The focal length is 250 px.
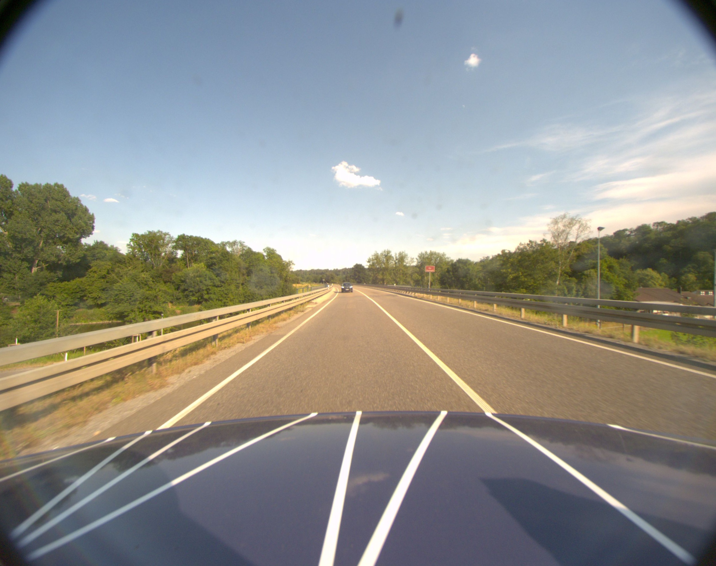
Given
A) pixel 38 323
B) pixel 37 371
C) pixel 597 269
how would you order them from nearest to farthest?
1. pixel 37 371
2. pixel 38 323
3. pixel 597 269

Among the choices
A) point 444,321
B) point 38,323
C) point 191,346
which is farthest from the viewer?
point 38,323

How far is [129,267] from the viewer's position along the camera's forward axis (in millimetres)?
75843

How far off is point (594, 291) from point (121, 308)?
98.3 metres

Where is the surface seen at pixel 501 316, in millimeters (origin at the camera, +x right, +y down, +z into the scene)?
(6144, 1310, 10858)

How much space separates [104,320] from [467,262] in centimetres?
9196

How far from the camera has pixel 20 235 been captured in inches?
2335

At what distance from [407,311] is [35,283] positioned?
91720 mm

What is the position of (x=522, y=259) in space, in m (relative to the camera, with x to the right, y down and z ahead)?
(23.51, -3.80, 36.32)

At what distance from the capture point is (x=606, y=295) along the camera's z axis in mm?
42101

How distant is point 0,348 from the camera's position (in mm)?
25589

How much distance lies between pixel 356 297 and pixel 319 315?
14.1 m

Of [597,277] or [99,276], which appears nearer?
[597,277]

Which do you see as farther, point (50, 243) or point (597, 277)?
point (50, 243)

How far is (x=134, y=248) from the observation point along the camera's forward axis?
7789 centimetres

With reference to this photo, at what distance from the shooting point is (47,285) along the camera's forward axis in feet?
199

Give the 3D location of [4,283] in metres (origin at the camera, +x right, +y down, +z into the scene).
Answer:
(-76.62, -0.40, 54.30)

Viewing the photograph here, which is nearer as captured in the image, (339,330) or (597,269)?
(339,330)

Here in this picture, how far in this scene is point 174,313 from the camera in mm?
71913

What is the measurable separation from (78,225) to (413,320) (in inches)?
3843

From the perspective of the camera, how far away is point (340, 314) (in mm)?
13593

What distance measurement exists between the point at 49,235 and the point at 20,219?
6945 mm

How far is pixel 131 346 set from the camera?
4082 millimetres
